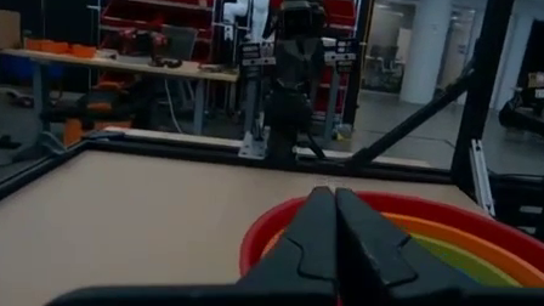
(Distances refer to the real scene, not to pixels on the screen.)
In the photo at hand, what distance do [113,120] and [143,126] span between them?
0.838 feet

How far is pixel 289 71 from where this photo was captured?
557 millimetres

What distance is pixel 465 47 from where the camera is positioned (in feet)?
16.075

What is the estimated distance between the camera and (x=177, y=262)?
17.61 inches

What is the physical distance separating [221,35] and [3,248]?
11.420 ft

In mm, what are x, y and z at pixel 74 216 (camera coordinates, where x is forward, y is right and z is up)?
(528, -251, -81)

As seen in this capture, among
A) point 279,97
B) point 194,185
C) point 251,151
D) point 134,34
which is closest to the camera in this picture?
point 194,185

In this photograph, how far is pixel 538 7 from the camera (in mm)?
4651

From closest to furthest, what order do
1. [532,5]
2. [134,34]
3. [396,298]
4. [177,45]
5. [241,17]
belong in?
[396,298], [241,17], [134,34], [177,45], [532,5]

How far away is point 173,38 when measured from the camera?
3.393 metres

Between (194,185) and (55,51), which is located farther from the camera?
(55,51)

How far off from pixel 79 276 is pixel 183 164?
35.1 cm

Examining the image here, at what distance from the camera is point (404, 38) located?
16.264ft

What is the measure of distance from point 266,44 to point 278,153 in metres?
0.241

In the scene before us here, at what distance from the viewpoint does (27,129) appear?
3.532 m

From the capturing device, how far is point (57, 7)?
3.970 m

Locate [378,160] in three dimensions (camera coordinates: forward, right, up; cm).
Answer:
(84.4, 23.3, -1.7)

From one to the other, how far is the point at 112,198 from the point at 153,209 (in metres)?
0.070

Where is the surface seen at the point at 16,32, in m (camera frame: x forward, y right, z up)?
(2.800, -1.739, 0.828)

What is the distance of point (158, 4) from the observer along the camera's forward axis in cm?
382.5

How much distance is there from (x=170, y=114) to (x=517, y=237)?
10.808ft

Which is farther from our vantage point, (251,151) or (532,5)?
(532,5)

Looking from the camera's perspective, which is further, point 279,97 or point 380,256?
point 279,97
